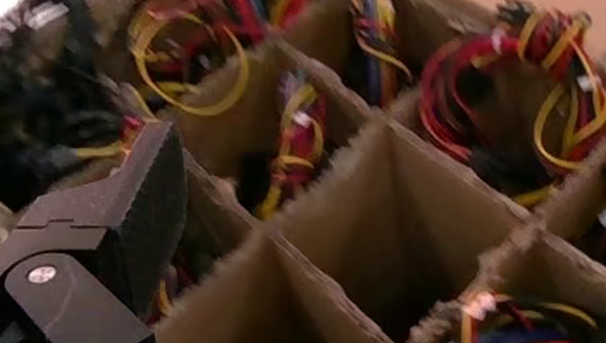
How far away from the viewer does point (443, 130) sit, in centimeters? 38 centimeters
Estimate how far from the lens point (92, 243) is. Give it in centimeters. 11 centimeters
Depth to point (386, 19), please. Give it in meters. 0.39 meters
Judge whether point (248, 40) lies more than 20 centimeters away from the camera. Yes
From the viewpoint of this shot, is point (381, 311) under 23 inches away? Yes
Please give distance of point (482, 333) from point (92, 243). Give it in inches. 9 inches
